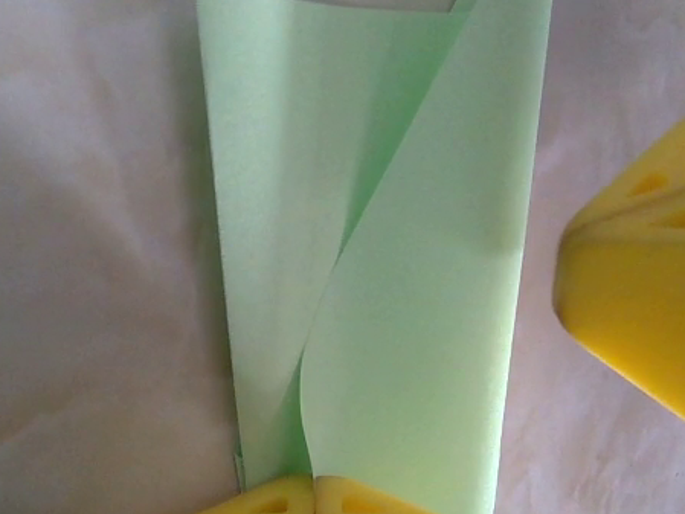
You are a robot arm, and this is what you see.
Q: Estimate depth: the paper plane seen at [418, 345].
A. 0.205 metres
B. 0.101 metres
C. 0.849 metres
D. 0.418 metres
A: B
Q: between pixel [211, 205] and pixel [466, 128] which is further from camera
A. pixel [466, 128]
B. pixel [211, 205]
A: A
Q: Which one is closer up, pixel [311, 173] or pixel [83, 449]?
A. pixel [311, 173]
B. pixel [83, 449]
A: B
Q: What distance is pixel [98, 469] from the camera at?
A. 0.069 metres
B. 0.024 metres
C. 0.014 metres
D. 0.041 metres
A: A
